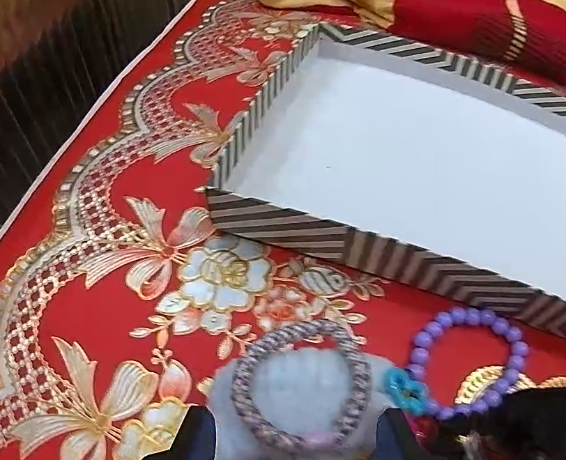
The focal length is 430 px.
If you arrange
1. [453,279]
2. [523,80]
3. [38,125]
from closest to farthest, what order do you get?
[453,279] → [523,80] → [38,125]

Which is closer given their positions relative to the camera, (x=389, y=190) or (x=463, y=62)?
(x=389, y=190)

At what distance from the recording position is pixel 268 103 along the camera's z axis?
11.55 inches

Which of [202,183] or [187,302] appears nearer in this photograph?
[187,302]

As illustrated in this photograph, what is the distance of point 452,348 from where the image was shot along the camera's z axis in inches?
8.20

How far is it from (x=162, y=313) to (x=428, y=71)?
0.300 m

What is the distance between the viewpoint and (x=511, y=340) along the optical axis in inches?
8.08

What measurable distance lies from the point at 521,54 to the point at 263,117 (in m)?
0.307

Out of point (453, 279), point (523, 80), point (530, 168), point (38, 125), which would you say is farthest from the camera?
point (38, 125)

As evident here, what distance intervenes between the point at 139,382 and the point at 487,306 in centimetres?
18.9

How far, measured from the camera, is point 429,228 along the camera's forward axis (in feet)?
0.839

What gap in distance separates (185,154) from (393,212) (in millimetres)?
147

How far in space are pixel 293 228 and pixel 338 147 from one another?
0.328 ft

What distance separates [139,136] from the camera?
312 millimetres

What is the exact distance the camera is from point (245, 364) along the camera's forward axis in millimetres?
162

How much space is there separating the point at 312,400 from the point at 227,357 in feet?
0.204

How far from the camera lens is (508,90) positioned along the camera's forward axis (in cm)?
33.4

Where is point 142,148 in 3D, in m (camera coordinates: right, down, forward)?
(-0.102, -0.063, 0.302)

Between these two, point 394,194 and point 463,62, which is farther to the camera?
point 463,62

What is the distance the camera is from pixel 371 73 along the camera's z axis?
36.2cm

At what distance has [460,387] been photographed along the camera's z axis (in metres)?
0.195

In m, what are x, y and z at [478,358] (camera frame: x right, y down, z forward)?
(0.104, 0.065, 0.204)

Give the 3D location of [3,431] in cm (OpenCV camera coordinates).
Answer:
(-15.3, 9.9, 17.7)
